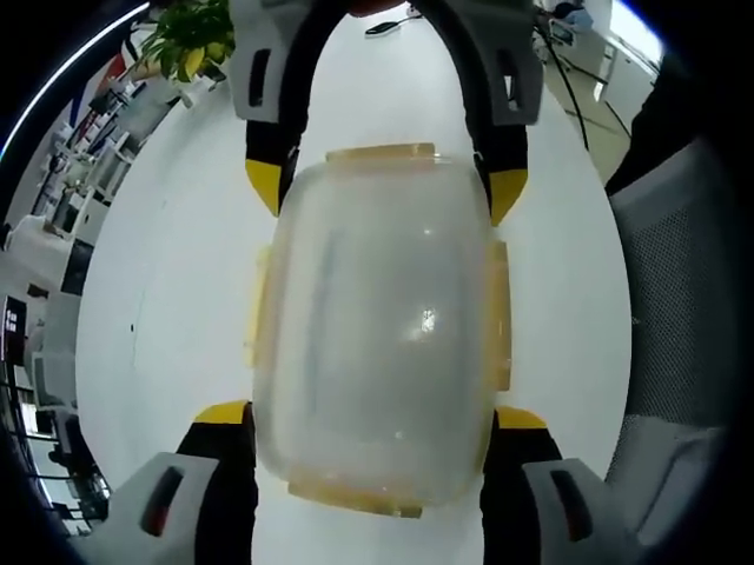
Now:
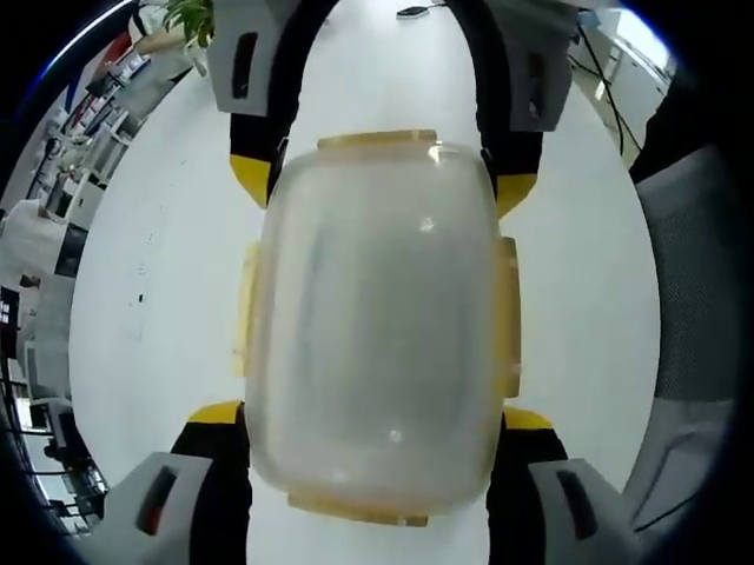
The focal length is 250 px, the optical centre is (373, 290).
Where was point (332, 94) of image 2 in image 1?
hidden
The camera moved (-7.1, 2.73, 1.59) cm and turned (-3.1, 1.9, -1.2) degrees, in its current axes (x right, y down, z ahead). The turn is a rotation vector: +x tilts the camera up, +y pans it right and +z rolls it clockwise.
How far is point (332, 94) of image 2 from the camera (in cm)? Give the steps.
Same point in image 1: hidden, so can't triangulate
Depth by eye ≈ 22.2 cm
